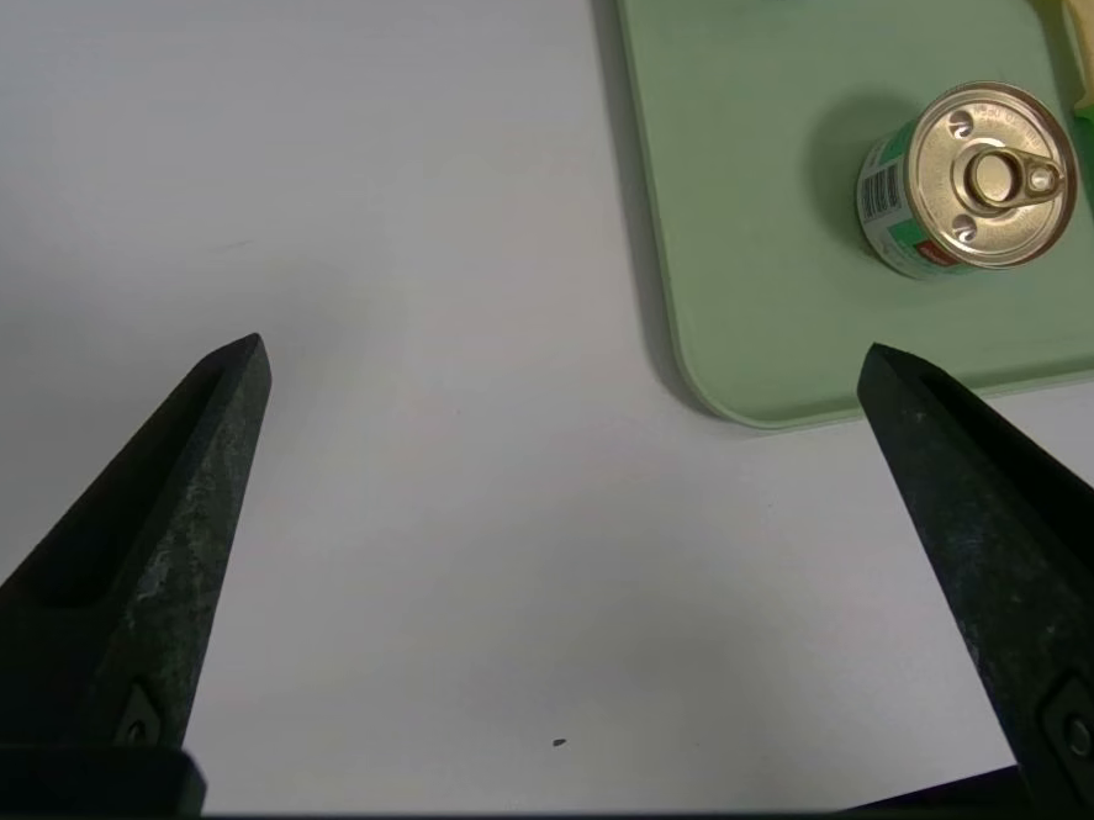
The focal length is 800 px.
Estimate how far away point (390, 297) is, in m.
0.277
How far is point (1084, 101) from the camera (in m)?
0.313
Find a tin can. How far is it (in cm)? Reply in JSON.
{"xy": [971, 172], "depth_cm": 27.2}
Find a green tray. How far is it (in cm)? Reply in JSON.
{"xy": [778, 75], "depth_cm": 30.3}
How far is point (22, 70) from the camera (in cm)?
26.3
